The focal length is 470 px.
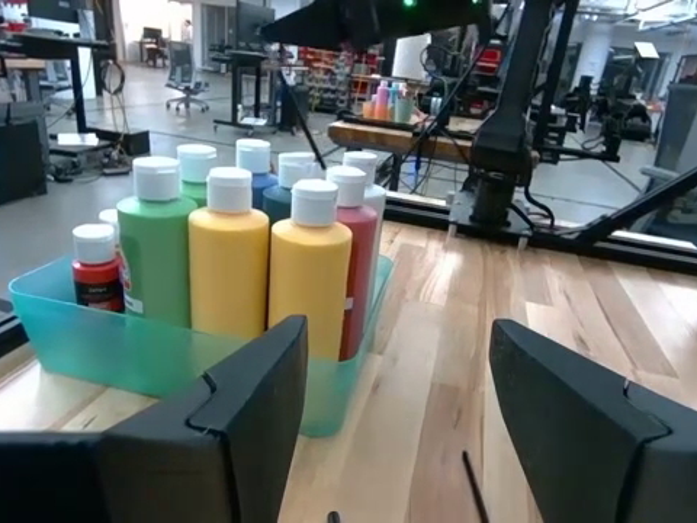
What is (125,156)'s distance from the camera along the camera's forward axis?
3.715 m

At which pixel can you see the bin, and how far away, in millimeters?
[328, 395], 312 millimeters

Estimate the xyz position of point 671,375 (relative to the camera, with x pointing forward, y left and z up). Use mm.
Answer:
(449, -318, -112)

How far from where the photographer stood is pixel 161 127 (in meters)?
4.185

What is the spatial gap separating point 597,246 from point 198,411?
0.809 m

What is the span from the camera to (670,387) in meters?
0.431

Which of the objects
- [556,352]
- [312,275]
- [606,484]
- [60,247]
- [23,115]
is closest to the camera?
[606,484]

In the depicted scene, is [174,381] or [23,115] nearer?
[174,381]

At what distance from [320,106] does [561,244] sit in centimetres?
351.7

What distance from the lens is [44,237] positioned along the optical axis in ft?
8.224

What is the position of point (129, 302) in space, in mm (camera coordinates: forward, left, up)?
(325, 150, -29)

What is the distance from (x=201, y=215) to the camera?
0.963ft

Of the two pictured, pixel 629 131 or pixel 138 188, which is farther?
pixel 629 131

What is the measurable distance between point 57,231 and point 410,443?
110.77 inches

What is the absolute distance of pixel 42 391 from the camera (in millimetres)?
347

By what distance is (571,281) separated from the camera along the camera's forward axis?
2.097 feet

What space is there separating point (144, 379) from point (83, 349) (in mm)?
50

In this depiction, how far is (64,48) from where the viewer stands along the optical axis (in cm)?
299.5
